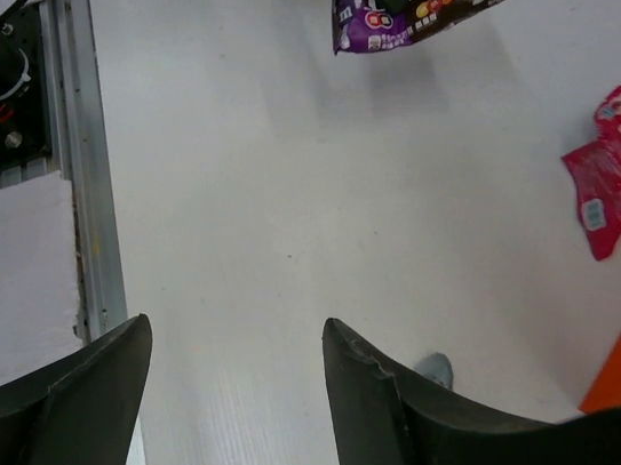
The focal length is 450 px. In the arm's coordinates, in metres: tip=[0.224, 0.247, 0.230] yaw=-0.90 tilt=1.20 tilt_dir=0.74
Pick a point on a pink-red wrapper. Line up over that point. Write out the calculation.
Pink-red wrapper: pixel (598, 186)
Going straight down, the gripper lands at: (296, 380)
Error right in the image ≈ 0.226 m
Error up in the image ≈ 0.132 m
Image right, in the arm's axes = (cos(yaw), sin(yaw)) = (cos(-0.90), sin(-0.90)) = (0.622, -0.783)
Image up, in the arm's axes = (-sin(yaw), cos(yaw)) = (0.783, 0.622)
Move = error right · image right + error up · image up = 0.226 · (0.622, -0.783) + 0.132 · (0.783, 0.622) = (0.244, -0.095) m
Goal = tip + move = (0.224, 0.247) + (0.244, -0.095) = (0.468, 0.152) m
Distance to move = √(0.244² + (-0.095)²) = 0.262 m
Lined up before the move (within 0.02 m)? 0.262 ≥ 0.02, so no
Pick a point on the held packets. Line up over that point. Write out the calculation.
Held packets: pixel (403, 21)
Going straight down, the gripper lands at: (296, 380)
Error right in the image ≈ 0.086 m
Error up in the image ≈ 0.219 m
Image right, in the arm's axes = (cos(yaw), sin(yaw)) = (cos(-0.90), sin(-0.90)) = (0.622, -0.783)
Image up, in the arm's axes = (-sin(yaw), cos(yaw)) = (0.783, 0.622)
Move = error right · image right + error up · image up = 0.086 · (0.622, -0.783) + 0.219 · (0.783, 0.622) = (0.225, 0.069) m
Goal = tip + move = (0.224, 0.247) + (0.225, 0.069) = (0.449, 0.316) m
Distance to move = √(0.225² + 0.069²) = 0.235 m
Lined up before the move (within 0.02 m)? 0.235 ≥ 0.02, so no
